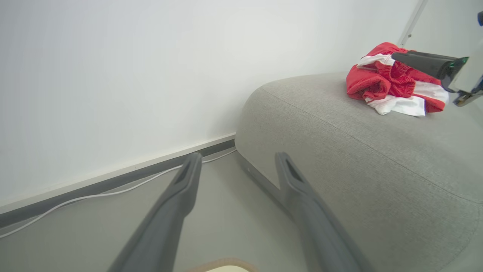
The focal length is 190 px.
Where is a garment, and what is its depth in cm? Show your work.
Pixel: (396, 89)
Opposite edges: (359, 62), (442, 109)
Span in pixels = √((442 - 359)² + (109 - 62)²) = 95 px
True span ≈ 21.0 cm
Distance = focal length · true span / span in pixels = 190 · 21.0 / 95 = 42.0 cm
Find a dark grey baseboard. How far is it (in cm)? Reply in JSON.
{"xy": [113, 182], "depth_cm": 56.2}
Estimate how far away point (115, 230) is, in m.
0.47
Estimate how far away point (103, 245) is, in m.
0.43
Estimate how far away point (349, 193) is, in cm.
35.8
